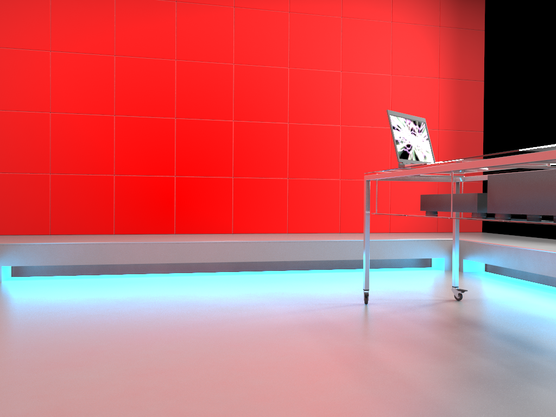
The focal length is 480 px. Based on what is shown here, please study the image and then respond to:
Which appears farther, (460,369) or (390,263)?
(390,263)

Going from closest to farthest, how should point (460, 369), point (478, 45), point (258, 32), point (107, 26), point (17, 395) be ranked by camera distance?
point (17, 395), point (460, 369), point (107, 26), point (258, 32), point (478, 45)

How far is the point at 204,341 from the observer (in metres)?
1.82

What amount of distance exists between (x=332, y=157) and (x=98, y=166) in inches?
80.9

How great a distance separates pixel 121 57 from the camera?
159 inches

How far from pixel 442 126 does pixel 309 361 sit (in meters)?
3.67

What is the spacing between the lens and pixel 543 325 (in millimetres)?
2110

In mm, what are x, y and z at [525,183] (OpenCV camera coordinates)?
(822, -82, 1599)

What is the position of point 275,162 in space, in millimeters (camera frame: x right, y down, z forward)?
(-27, -418, 4335)

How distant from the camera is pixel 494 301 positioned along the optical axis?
2637 millimetres

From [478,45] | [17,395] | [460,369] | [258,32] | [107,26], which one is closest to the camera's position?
[17,395]

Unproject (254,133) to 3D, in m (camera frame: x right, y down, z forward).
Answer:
(-0.21, -0.67, 4.29)

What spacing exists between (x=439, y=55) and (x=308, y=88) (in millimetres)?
1377

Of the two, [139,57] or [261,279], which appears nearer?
[261,279]

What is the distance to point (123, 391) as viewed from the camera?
4.40 ft

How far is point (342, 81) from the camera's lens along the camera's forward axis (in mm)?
4462

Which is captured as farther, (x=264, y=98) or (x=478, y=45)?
(x=478, y=45)

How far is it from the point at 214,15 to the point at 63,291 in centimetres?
267

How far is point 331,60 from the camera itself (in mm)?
4437

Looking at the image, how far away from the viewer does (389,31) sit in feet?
14.9

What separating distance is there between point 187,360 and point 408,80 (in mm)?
3792

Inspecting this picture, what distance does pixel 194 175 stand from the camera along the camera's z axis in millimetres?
4186

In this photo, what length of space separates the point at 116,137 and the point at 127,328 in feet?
7.97
